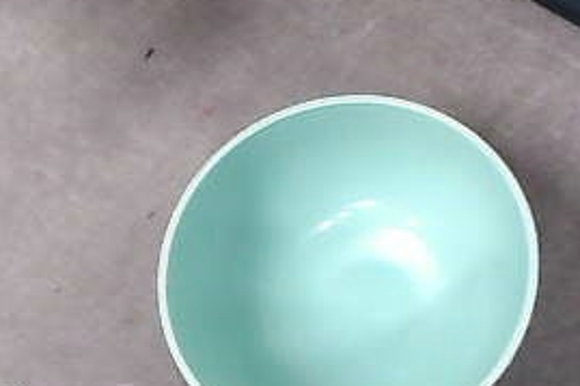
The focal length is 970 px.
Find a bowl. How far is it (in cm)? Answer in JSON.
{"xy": [348, 262], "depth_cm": 36.3}
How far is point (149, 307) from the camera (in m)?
0.39
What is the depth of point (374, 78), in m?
0.39
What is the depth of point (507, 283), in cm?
31.1
